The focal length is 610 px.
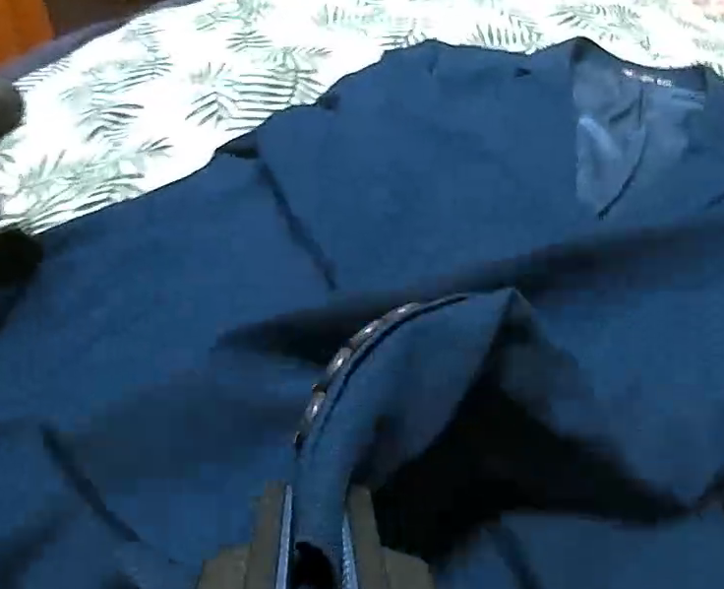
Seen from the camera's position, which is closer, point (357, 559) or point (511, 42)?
point (357, 559)

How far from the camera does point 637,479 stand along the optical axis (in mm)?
186

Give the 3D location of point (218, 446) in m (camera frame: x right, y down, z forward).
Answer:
(-0.049, 0.053, 0.202)

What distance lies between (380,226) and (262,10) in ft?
1.72

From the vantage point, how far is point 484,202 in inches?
13.44

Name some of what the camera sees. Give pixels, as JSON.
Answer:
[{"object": "sleeve", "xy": [377, 371]}]

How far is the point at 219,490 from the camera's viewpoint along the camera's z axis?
19.1 cm

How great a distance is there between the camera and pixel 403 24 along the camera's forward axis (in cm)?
63.3

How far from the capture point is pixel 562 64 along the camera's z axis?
0.48 meters

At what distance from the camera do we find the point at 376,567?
0.09 meters

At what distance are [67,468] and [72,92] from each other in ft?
1.66

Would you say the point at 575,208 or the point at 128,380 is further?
the point at 575,208

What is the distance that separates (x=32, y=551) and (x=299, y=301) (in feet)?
0.54

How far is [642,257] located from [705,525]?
5.68 inches

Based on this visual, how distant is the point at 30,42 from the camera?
1.12 m

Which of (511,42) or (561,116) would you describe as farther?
(511,42)

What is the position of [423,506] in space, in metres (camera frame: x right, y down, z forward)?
(0.020, 0.066, 0.182)

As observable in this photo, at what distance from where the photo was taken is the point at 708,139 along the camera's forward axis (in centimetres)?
40.5
